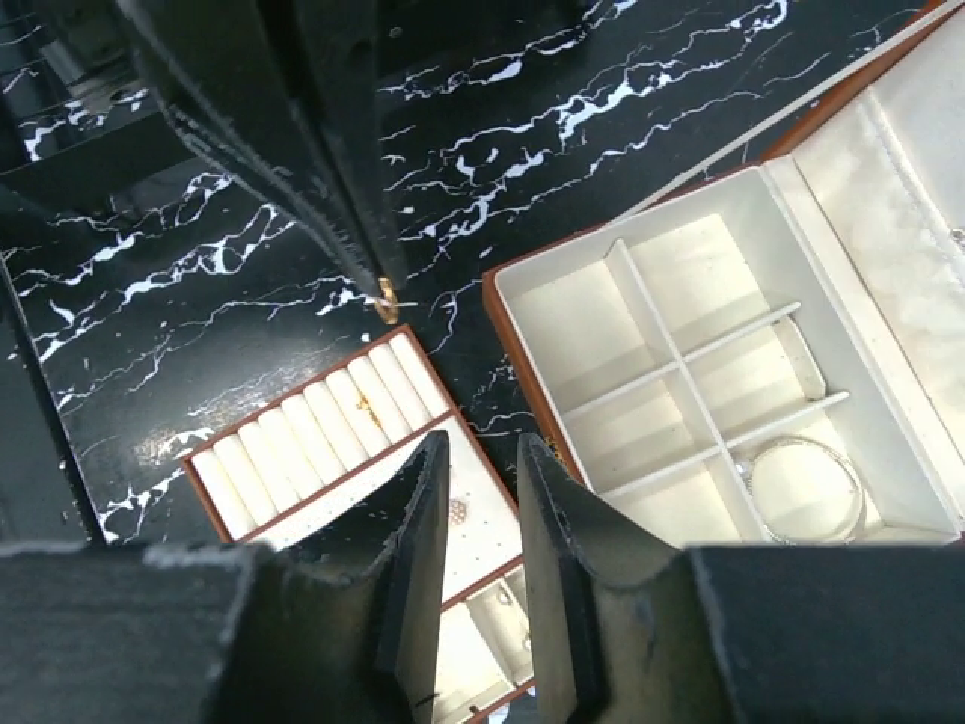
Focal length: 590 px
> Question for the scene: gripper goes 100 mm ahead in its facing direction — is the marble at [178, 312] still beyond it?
yes
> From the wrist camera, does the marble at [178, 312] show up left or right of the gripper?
left
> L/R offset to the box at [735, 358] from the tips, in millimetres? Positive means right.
+157
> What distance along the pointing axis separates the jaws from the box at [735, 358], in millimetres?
161
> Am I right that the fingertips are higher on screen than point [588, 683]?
yes
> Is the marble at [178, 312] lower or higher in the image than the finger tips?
higher
